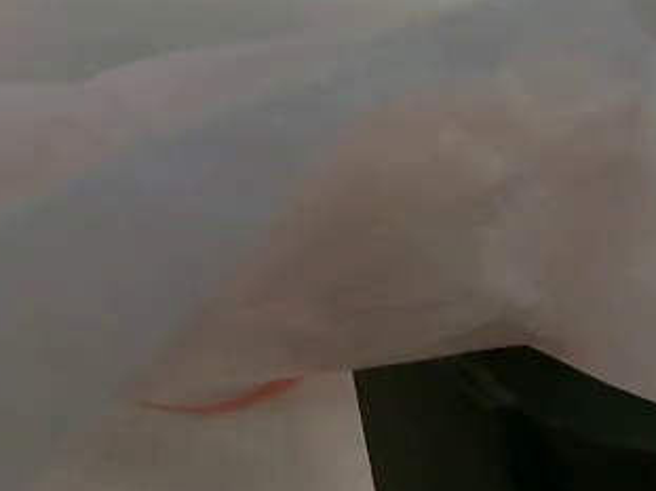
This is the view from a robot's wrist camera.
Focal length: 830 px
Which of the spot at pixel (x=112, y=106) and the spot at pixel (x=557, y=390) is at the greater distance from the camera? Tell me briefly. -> The spot at pixel (x=112, y=106) is more distant.
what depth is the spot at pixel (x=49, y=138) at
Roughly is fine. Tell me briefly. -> Close to 0.18 metres.
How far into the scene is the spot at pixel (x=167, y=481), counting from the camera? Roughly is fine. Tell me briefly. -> The depth is 0.19 metres.
